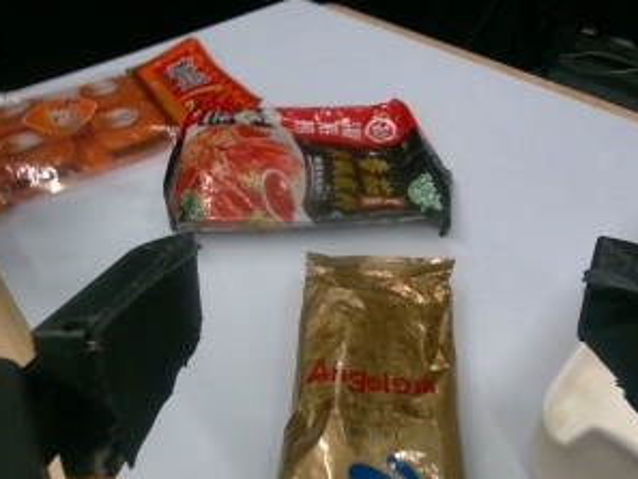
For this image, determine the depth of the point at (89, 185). approximately 0.399 m
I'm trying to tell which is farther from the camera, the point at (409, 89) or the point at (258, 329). the point at (409, 89)
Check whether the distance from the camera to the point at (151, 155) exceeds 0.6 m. no
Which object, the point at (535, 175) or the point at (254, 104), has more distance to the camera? the point at (254, 104)
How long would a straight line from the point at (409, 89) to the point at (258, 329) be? approximately 0.322 m
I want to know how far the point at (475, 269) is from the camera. approximately 0.313 m
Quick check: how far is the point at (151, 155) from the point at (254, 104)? approximately 0.105 m
